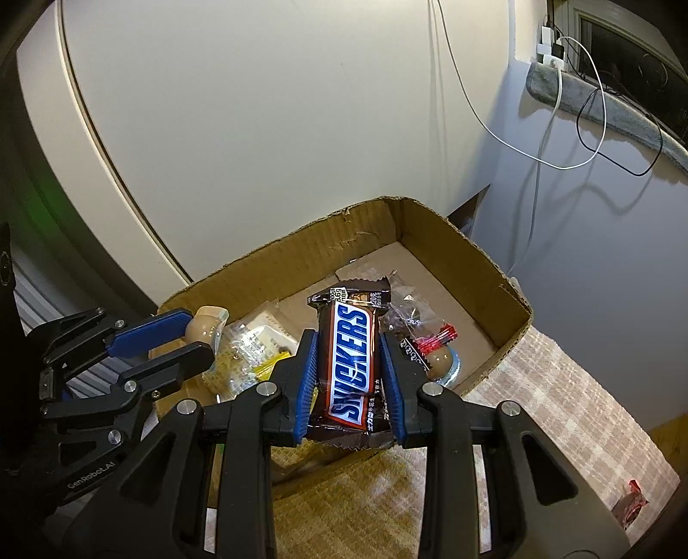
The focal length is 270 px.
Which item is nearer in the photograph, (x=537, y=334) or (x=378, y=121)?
(x=537, y=334)

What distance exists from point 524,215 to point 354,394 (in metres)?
0.626

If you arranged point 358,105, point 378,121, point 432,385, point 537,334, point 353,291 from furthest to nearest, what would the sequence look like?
point 378,121, point 358,105, point 537,334, point 353,291, point 432,385

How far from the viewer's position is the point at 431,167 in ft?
1.205

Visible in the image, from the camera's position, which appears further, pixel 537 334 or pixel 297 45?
pixel 537 334

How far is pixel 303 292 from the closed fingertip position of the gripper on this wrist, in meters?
0.131

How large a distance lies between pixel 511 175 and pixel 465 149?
19.6 cm

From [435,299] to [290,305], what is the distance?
13.5 centimetres

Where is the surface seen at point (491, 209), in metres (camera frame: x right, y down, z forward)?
(0.378, -0.160, 0.598)

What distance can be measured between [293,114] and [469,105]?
0.306m

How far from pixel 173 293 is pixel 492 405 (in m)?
0.291

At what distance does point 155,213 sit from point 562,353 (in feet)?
1.227

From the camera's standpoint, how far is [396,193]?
0.352 meters

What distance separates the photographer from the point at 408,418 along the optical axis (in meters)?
0.067

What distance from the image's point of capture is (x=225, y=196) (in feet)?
0.671

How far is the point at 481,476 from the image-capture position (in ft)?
0.426

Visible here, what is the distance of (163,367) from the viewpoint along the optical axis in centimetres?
9.8

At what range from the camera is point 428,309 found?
0.636ft

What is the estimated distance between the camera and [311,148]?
0.231 meters

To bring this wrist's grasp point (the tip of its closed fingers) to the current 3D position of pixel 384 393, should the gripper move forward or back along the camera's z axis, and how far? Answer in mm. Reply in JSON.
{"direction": "back", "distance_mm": 33}

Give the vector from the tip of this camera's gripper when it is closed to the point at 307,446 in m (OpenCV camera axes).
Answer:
(-0.024, 0.069, 0.005)

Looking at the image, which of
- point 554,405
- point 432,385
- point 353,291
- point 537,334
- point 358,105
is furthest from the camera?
point 358,105

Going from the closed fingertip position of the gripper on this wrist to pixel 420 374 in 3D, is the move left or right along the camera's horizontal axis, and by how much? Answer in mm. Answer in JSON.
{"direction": "right", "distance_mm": 26}

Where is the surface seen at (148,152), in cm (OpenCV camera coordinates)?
(-14.2, -8.6, 13.7)

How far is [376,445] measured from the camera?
8.9 cm

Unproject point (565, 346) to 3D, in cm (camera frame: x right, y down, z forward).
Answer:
(64.1, 21.9, 54.9)

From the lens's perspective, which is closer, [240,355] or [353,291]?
[353,291]
